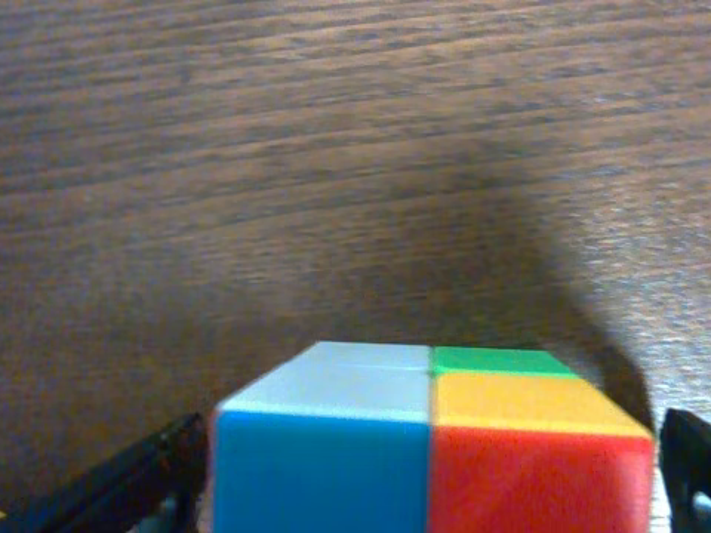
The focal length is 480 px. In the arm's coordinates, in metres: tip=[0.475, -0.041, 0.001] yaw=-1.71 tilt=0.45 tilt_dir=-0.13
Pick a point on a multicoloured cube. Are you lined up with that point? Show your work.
Multicoloured cube: at (385, 437)
Going straight down, the gripper lands at: (421, 428)
Error right in the image ≈ -0.003 m
Error up in the image ≈ 0.015 m
Image right, in the arm's axes = (cos(yaw), sin(yaw)) = (cos(-1.71), sin(-1.71)) = (-0.139, -0.990)
Image up, in the arm's axes = (-sin(yaw), cos(yaw)) = (0.990, -0.139)
Move = error right × image right + error up × image up = -0.003 × (-0.139, -0.990) + 0.015 × (0.990, -0.139) = (0.015, 0.001) m
Goal = tip + move = (0.475, -0.041) + (0.015, 0.001) = (0.490, -0.040) m
Length of the move = √(0.015² + 0.001²) = 0.015 m
Lined up (within 0.02 m)? 0.015 < 0.02, so yes
